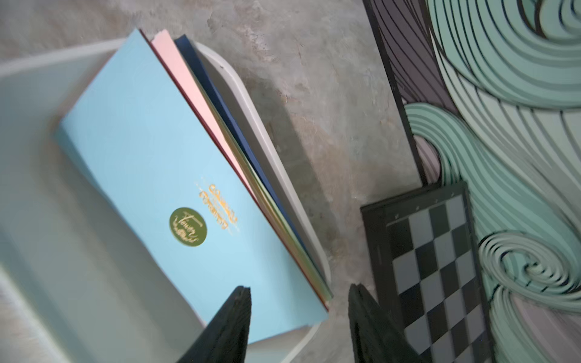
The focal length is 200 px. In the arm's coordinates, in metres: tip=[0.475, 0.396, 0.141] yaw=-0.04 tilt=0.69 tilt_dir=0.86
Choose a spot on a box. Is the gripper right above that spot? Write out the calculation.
Box: at (247, 104)
Going straight down, the gripper lands at: (261, 259)
Gap right in the picture ≈ -0.010 m
Gap up in the picture ≈ 0.105 m
Picture right, in the arm's axes = (cos(yaw), sin(yaw)) = (cos(-0.04), sin(-0.04)) = (0.999, -0.040)
Picture up, in the arm's axes = (-sin(yaw), cos(yaw)) = (0.040, 0.999)
Move = gap right × picture right + gap up × picture up = -0.010 × (0.999, -0.040) + 0.105 × (0.040, 0.999) = (-0.006, 0.105) m
New position = tip + move = (0.475, 0.396) + (-0.006, 0.105) = (0.469, 0.501) m
Length of the move = √((-0.006)² + 0.105²) = 0.105 m
Lined up (within 0.02 m)? 0.105 ≥ 0.02, so no
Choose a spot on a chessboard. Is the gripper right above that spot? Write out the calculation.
Chessboard: at (439, 282)
Going straight down, the gripper lands at: (261, 259)
Gap right in the picture ≈ 0.258 m
Gap up in the picture ≈ -0.068 m
Picture right, in the arm's axes = (cos(yaw), sin(yaw)) = (cos(-0.04), sin(-0.04)) = (0.999, -0.040)
Picture up, in the arm's axes = (-sin(yaw), cos(yaw)) = (0.040, 0.999)
Move = gap right × picture right + gap up × picture up = 0.258 × (0.999, -0.040) + (-0.068) × (0.040, 0.999) = (0.255, -0.078) m
New position = tip + move = (0.475, 0.396) + (0.255, -0.078) = (0.730, 0.318) m
Length of the move = √(0.255² + (-0.078)²) = 0.267 m
Lined up (within 0.02 m)? 0.267 ≥ 0.02, so no
